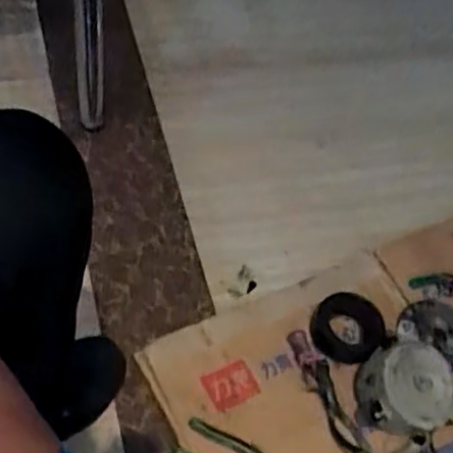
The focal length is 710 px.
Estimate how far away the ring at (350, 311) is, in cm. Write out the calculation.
Opposite edges: (309, 328), (386, 328)
Real size ≈ 9.8 cm
Size in pixels = 386 - 309 = 77 px
Depth = focal length · real size / size in pixels = 710 · 9.8 / 77 = 90.4 cm
